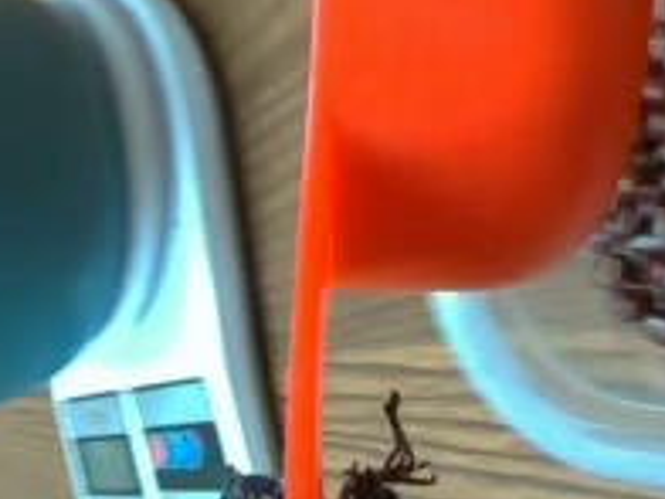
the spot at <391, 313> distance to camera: 0.325 meters
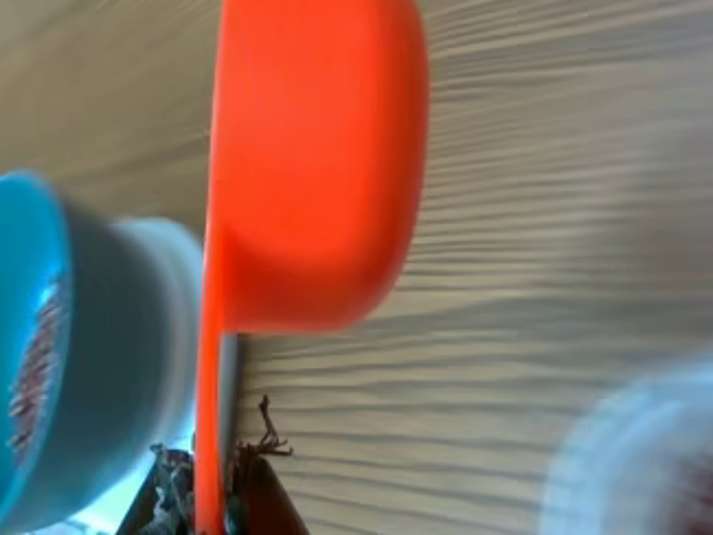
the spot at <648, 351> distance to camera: 0.231 meters
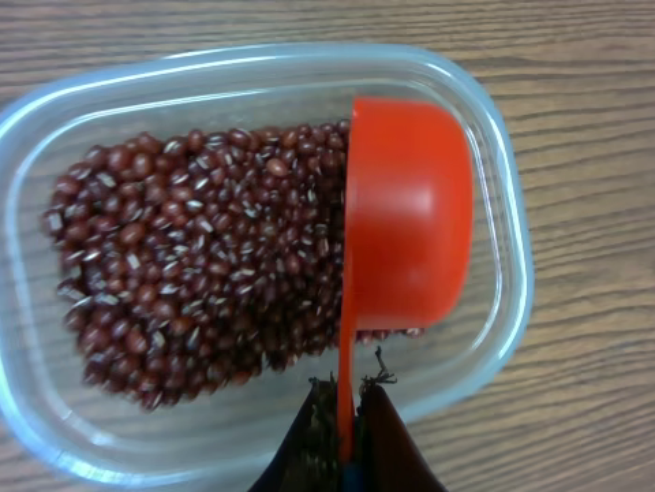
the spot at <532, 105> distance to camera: 0.221 meters
